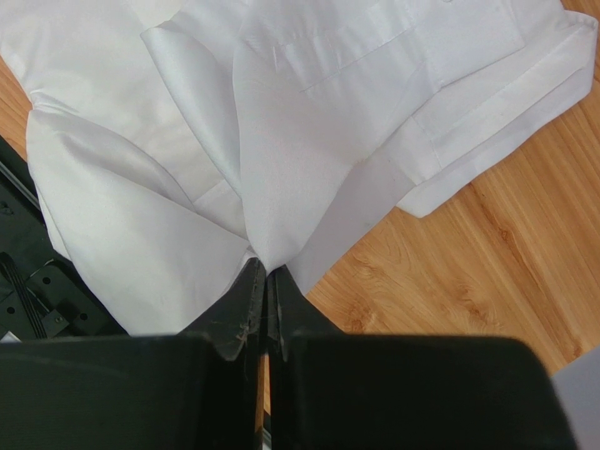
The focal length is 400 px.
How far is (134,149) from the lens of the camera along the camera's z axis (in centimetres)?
28.3

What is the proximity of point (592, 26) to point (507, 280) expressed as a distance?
0.638ft

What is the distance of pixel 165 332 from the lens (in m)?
0.263

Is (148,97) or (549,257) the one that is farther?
(549,257)

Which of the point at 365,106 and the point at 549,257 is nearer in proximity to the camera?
the point at 365,106

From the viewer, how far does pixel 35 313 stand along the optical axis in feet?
1.017

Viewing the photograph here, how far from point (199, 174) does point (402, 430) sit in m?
0.287

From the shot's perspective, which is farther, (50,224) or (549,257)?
(549,257)

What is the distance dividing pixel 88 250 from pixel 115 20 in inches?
6.24

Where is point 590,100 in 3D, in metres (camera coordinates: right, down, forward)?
(0.220, -0.094, 0.320)

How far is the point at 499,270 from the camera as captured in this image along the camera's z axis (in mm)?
351

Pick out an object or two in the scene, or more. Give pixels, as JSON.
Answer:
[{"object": "white shirt", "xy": [317, 122]}]

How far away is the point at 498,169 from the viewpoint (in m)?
0.327

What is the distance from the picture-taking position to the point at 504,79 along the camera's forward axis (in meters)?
0.285

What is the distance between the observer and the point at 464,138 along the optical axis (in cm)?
29.4

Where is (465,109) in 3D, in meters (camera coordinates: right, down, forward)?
(0.116, -0.082, 0.292)

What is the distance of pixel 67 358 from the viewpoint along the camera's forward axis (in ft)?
0.105
